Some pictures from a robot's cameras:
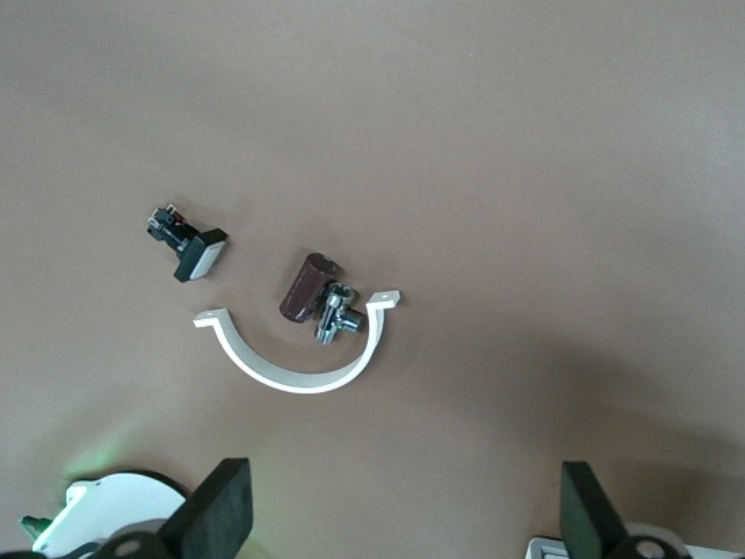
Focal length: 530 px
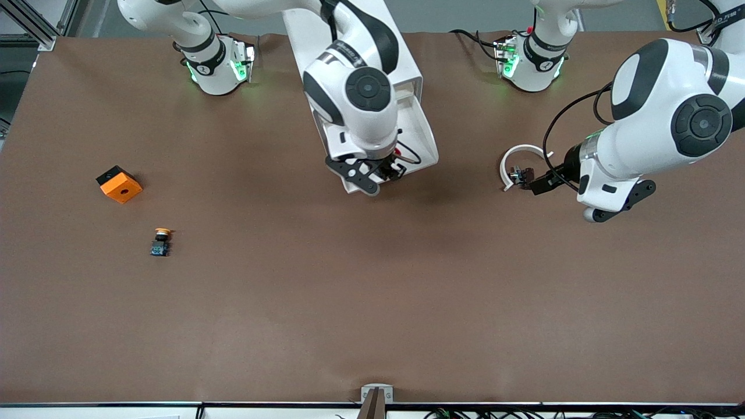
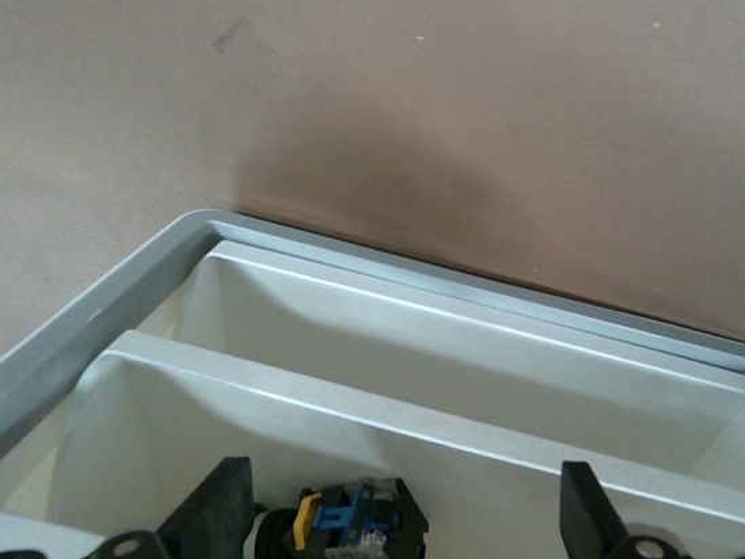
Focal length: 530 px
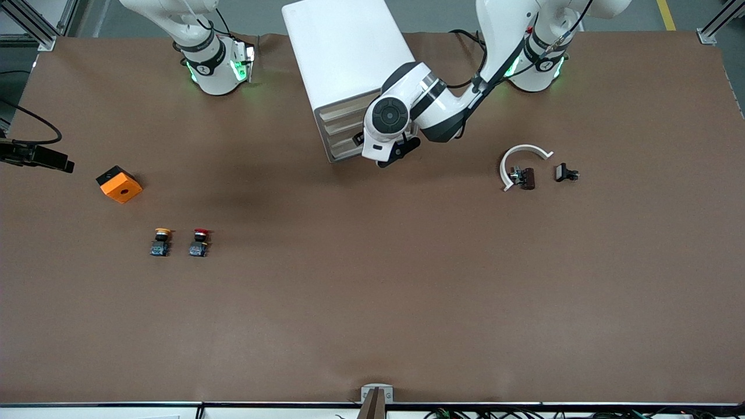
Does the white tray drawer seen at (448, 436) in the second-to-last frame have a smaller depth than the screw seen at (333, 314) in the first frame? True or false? true
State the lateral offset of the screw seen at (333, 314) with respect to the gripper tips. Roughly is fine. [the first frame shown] left: 9 cm
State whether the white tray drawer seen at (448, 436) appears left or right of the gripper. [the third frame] right
